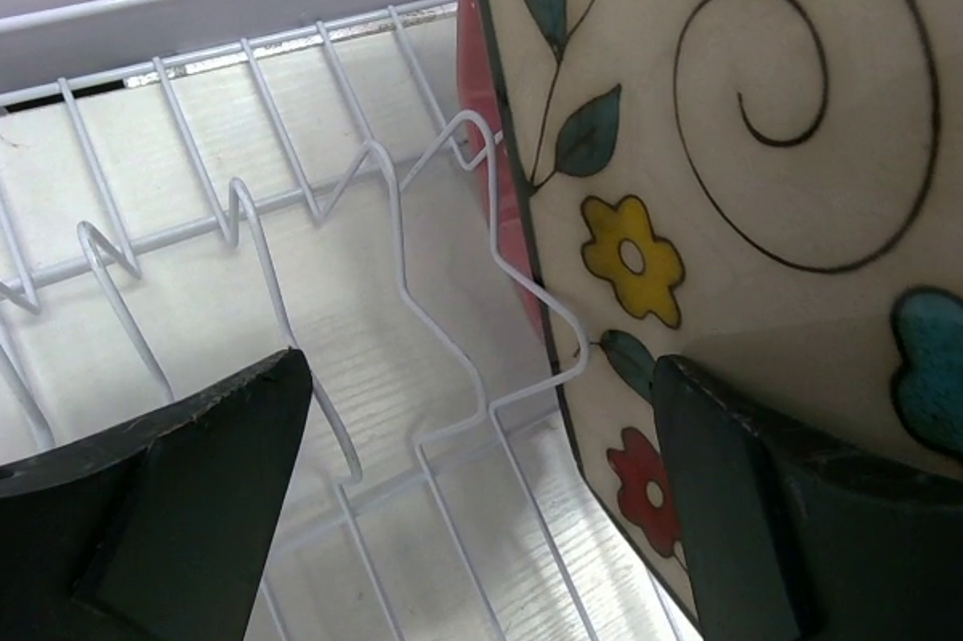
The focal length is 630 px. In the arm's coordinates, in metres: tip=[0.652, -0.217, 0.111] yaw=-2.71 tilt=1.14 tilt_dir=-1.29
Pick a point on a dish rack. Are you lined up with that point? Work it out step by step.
Dish rack: pixel (286, 167)
Spot straight below the gripper: (410, 396)
Offset right in the image ~ -0.050 m
Offset up in the image ~ 0.082 m
Image right, in the arm's axes = (cos(yaw), sin(yaw)) = (cos(-2.71), sin(-2.71)) = (-0.908, -0.418)
Image up, in the arm's axes = (-sin(yaw), cos(yaw)) = (0.418, -0.908)
Move = offset right * image right + offset up * image up = -0.050 * (-0.908, -0.418) + 0.082 * (0.418, -0.908) = (0.080, -0.054) m
Target = tip + move = (0.652, -0.217) + (0.080, -0.054) = (0.732, -0.271) m
Length of the move = sqrt(0.080**2 + (-0.054)**2) = 0.097 m
Lined up (within 0.02 m)? 0.097 >= 0.02, so no
